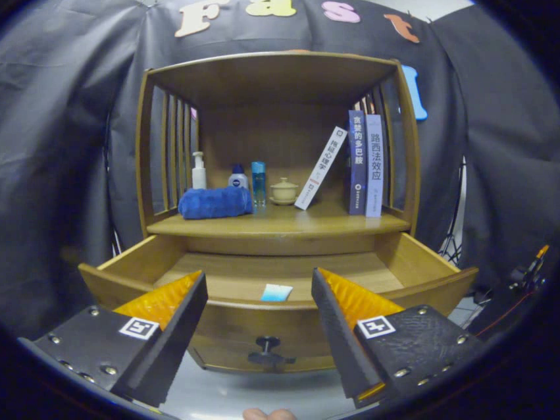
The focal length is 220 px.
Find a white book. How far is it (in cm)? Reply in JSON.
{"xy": [339, 134], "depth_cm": 49.6}
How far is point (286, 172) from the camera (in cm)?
70.7
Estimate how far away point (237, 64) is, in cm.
37.3
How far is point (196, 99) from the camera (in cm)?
56.3
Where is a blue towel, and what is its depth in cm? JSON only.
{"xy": [222, 201], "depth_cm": 48.1}
